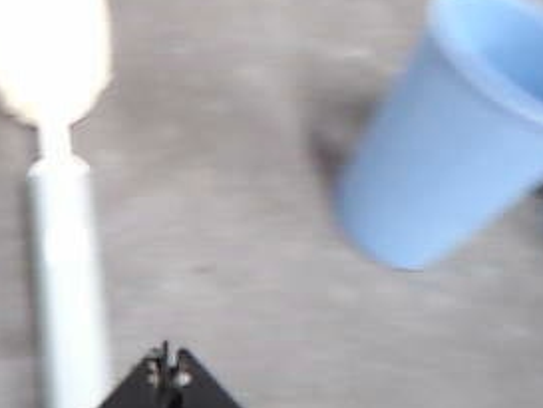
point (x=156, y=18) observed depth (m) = 0.476
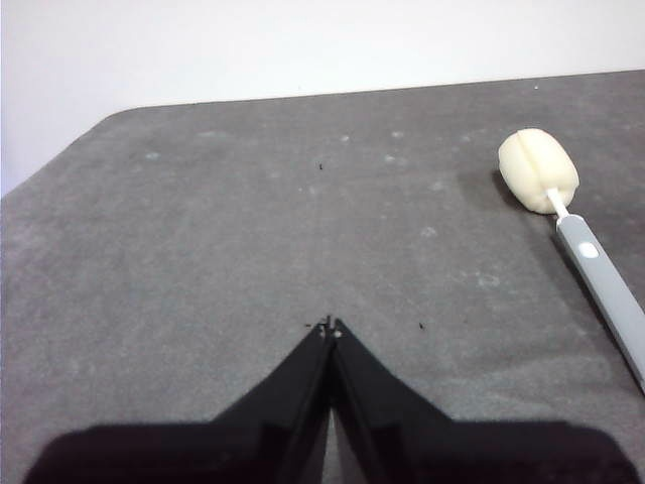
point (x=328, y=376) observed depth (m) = 0.115
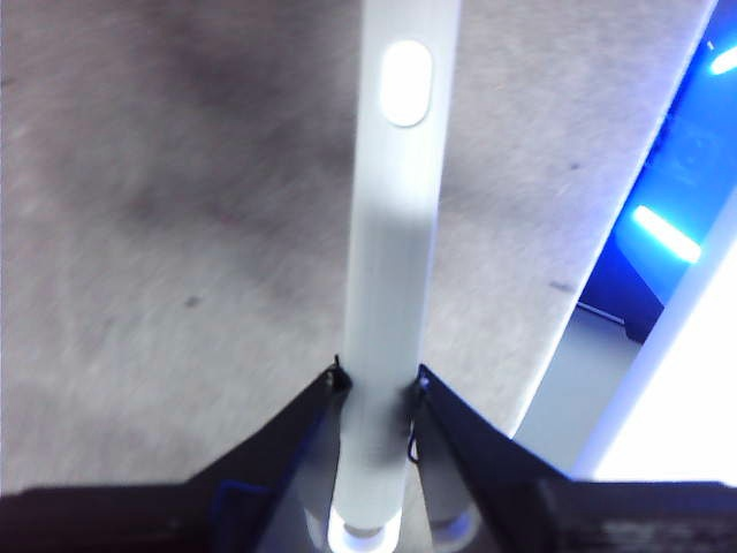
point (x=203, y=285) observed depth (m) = 0.234
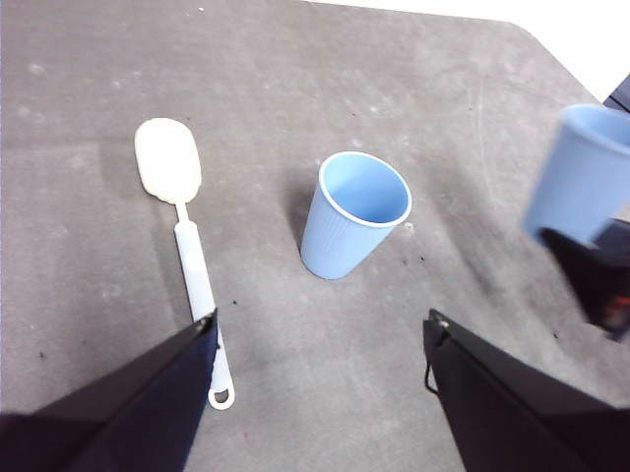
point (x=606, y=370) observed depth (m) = 0.487
